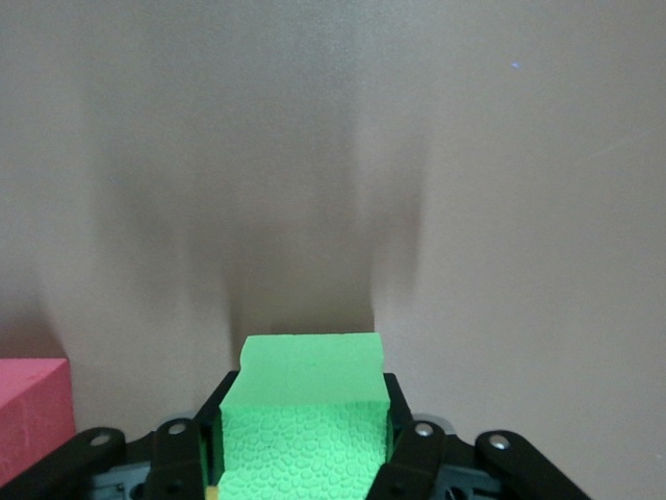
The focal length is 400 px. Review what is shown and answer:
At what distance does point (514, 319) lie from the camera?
0.197 meters

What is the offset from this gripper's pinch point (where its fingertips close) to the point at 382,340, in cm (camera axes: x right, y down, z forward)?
(3.2, -2.1, 2.9)

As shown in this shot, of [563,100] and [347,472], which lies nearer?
[347,472]

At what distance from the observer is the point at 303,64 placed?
0.553 feet

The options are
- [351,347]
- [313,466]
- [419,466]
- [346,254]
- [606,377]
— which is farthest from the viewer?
[606,377]

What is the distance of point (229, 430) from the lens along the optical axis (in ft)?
0.401

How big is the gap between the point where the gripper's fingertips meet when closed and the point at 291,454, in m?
0.041

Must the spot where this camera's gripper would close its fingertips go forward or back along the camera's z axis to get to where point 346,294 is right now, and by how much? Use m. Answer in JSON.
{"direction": "forward", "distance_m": 0.024}

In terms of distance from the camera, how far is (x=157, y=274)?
18.0 cm

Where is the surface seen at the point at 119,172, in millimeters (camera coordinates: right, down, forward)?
(-92, -35, 171)

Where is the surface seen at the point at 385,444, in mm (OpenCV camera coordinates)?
(15, 59, 126)

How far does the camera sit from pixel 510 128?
0.592 feet

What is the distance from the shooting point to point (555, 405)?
20.8 cm

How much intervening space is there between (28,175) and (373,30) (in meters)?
0.157

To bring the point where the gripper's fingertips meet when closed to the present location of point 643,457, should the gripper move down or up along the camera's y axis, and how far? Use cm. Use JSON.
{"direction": "down", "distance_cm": 4.8}

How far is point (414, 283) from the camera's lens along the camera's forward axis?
0.190 meters

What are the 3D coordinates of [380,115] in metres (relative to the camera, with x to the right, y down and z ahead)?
(0.019, -0.060, 0.175)

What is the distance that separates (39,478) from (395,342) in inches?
5.56

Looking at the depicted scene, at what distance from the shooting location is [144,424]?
192mm

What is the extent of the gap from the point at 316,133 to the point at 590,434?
210mm

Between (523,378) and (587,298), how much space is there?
2.00 inches

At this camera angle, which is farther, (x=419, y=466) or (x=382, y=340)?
(x=382, y=340)

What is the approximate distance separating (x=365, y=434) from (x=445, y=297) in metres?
0.088

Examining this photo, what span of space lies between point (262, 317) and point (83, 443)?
90 millimetres

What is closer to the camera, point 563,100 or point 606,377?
point 563,100

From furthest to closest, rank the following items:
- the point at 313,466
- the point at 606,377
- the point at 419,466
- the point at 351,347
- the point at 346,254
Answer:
the point at 606,377, the point at 346,254, the point at 351,347, the point at 313,466, the point at 419,466

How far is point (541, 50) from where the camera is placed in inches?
6.91
